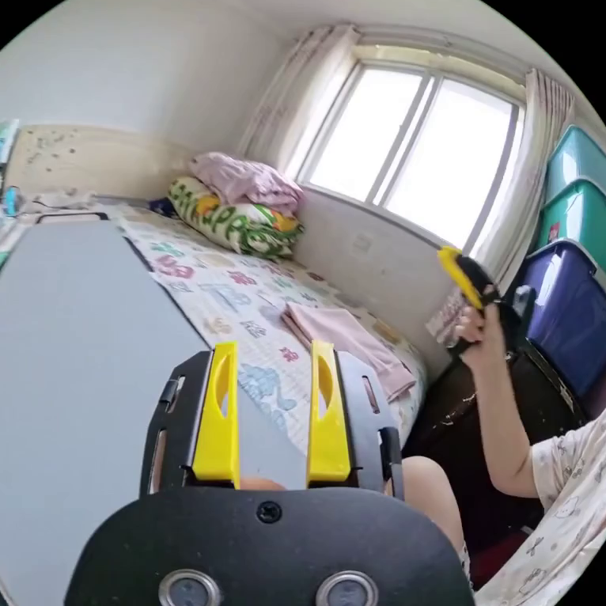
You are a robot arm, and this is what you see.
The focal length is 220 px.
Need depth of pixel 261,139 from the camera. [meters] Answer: 2.53
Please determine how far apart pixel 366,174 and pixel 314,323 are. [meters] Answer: 2.10
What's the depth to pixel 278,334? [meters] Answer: 0.94
